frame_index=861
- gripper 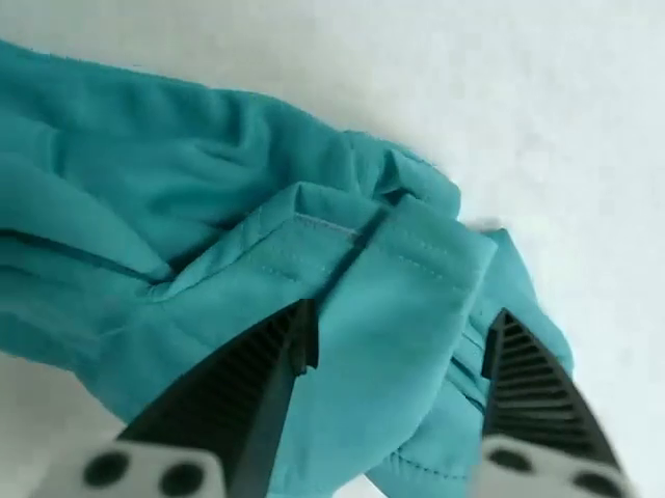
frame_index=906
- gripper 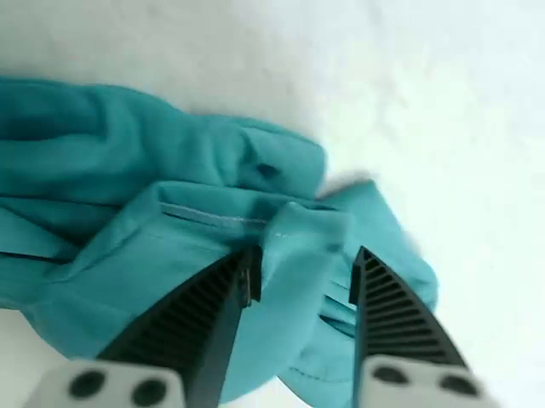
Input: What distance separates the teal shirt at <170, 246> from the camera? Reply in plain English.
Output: Somewhere near 14.0 cm.
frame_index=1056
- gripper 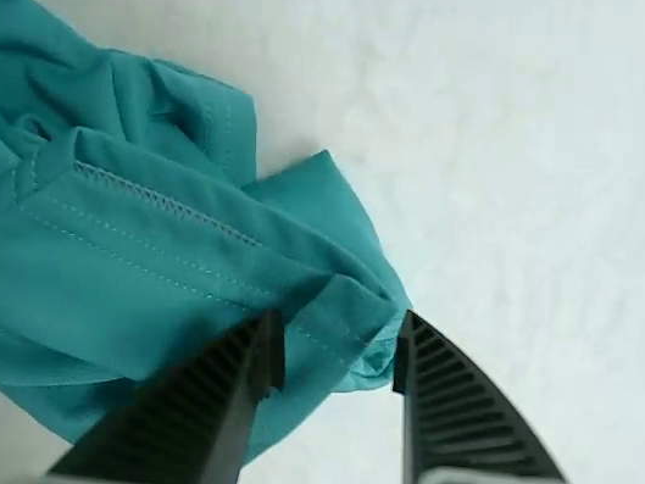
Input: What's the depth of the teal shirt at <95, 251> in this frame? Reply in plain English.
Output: I'd estimate 13.7 cm.
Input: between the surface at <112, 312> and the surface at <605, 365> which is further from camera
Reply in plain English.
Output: The surface at <605, 365> is deeper.
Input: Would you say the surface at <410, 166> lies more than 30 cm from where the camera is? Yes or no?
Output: no
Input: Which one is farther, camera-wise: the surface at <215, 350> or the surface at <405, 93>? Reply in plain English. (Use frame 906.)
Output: The more distant is the surface at <405, 93>.
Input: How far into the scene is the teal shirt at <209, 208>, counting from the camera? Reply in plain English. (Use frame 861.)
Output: The camera is 15.1 cm from the teal shirt at <209, 208>.
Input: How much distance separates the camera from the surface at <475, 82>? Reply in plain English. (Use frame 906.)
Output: It's 12.7 cm away.
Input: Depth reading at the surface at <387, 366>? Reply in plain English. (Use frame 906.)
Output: Depth: 7.7 cm.
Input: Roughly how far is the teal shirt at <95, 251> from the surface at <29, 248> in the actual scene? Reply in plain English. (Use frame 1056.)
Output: They're about 1.6 cm apart.
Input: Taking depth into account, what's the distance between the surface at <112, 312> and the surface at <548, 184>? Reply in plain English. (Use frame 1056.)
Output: roughly 14.1 cm
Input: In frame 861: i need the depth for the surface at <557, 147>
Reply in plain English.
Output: Its depth is about 15.8 cm.
